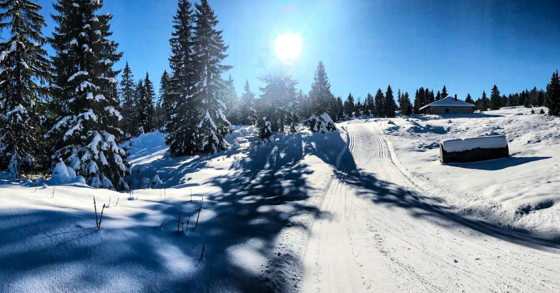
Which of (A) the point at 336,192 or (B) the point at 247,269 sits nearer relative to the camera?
(B) the point at 247,269

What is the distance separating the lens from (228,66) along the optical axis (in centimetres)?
2222

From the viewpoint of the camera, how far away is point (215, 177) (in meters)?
12.7

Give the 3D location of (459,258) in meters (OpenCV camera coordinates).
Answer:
(3.42, 2.14, 4.57)

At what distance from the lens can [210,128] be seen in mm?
20716

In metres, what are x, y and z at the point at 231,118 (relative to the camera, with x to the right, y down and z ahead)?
(-10.37, -6.13, 50.54)

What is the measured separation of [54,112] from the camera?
10.9 m

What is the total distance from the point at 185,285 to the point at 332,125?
87.5 ft

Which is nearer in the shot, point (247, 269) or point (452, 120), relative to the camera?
point (247, 269)

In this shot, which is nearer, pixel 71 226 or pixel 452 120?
pixel 71 226

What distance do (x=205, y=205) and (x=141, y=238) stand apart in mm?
2943

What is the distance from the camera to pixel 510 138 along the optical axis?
58.0 ft

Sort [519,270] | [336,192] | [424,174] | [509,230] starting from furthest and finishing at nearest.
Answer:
[424,174], [336,192], [509,230], [519,270]

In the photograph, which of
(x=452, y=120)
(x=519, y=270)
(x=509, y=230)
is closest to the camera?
(x=519, y=270)

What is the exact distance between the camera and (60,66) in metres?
10.8

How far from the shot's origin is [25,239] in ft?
8.94

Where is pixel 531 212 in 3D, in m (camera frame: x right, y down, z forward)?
(6.48, 1.69, 6.21)

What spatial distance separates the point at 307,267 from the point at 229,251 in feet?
4.82

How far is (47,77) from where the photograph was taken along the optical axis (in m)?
12.5

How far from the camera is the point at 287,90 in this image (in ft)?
104

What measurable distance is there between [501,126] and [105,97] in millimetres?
30236

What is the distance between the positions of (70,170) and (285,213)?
6611mm

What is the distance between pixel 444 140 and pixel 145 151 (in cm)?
2873
